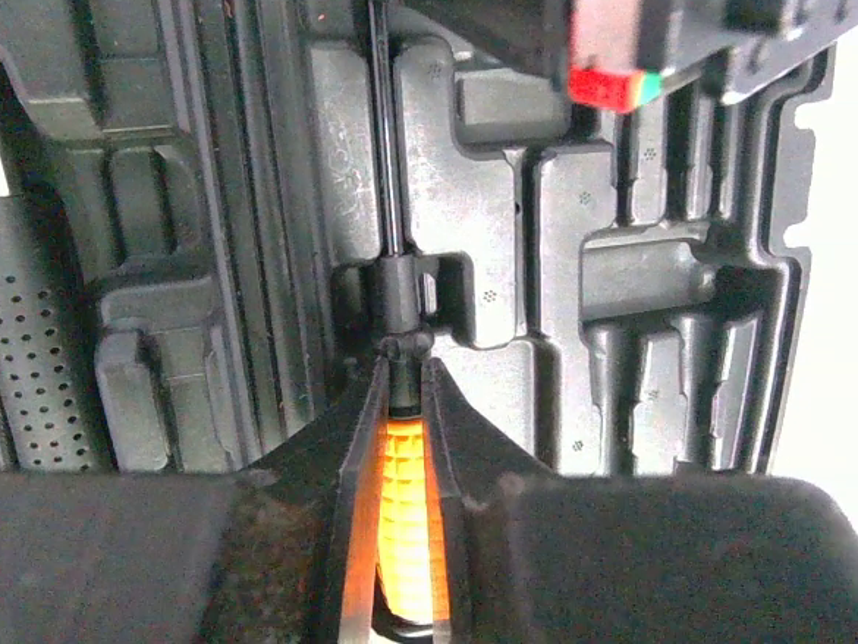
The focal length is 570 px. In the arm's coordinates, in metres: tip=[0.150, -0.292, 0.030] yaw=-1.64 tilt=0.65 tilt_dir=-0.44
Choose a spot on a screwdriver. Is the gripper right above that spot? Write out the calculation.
Screwdriver: at (22, 280)
Spot straight below the gripper: (401, 370)
Error right in the picture: about -0.085 m
Error up in the picture: about 0.028 m
Picture right, in the arm's axes = (cos(yaw), sin(yaw)) = (cos(-1.64), sin(-1.64)) = (-0.069, -0.998)
Picture up, in the arm's axes = (-sin(yaw), cos(yaw)) = (0.998, -0.069)
Move = error right * picture right + error up * picture up = -0.085 * (-0.069, -0.998) + 0.028 * (0.998, -0.069) = (0.034, 0.083) m
New position = tip + move = (0.150, -0.292) + (0.034, 0.083) = (0.184, -0.209) m
Distance to move = sqrt(0.034^2 + 0.083^2) = 0.090 m
Lined up (within 0.02 m)? 0.090 >= 0.02, so no
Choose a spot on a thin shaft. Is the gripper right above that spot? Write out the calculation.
Thin shaft: at (385, 104)
Spot straight below the gripper: (401, 370)
Error right in the picture: about -0.006 m
Error up in the picture: about 0.066 m
Picture right, in the arm's axes = (cos(yaw), sin(yaw)) = (cos(-1.64), sin(-1.64)) = (-0.069, -0.998)
Picture up, in the arm's axes = (-sin(yaw), cos(yaw)) = (0.998, -0.069)
Move = error right * picture right + error up * picture up = -0.006 * (-0.069, -0.998) + 0.066 * (0.998, -0.069) = (0.066, 0.001) m
New position = tip + move = (0.150, -0.292) + (0.066, 0.001) = (0.216, -0.291) m
Distance to move = sqrt(0.066^2 + 0.001^2) = 0.066 m
Lined up (within 0.02 m)? 0.066 >= 0.02, so no
